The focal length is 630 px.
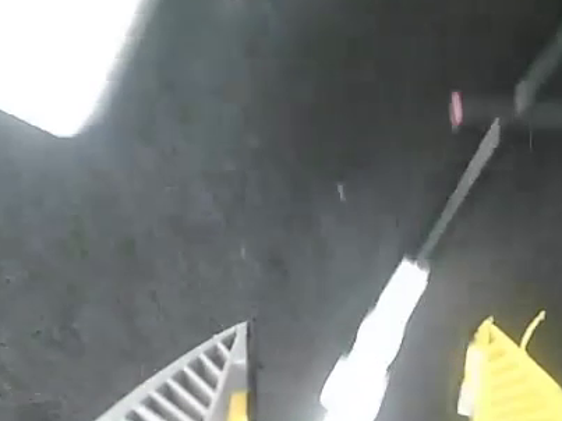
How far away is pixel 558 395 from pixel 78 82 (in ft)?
0.339

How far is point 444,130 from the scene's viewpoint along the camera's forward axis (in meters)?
0.145

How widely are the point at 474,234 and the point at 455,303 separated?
0.019m

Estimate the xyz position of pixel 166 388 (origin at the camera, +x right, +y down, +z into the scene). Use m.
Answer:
(-0.019, 0.030, 0.106)

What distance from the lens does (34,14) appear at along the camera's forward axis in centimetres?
12.3

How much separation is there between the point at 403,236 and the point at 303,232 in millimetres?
25

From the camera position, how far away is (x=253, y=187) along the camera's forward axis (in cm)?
15.3

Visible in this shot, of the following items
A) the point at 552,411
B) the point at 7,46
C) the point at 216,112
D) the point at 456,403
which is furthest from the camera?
the point at 456,403

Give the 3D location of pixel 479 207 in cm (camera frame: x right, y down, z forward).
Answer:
(4.8, -0.1, 15.1)

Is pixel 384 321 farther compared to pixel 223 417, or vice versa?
pixel 384 321

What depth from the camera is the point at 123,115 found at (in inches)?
5.84

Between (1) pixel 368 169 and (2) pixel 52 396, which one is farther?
(2) pixel 52 396

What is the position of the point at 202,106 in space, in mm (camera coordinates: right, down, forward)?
(-18, -23, 147)

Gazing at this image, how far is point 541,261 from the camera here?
155 mm

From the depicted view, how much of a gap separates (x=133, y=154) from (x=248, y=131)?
28 mm

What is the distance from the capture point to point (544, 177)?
147 mm

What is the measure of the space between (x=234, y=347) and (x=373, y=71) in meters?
0.068

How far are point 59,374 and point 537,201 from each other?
132 millimetres

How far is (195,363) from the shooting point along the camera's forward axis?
114 mm

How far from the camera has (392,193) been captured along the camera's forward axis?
15.1cm

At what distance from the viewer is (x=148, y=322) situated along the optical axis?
0.166 meters

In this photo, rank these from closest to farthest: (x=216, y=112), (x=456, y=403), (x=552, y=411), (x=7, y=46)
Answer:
(x=552, y=411) < (x=7, y=46) < (x=216, y=112) < (x=456, y=403)
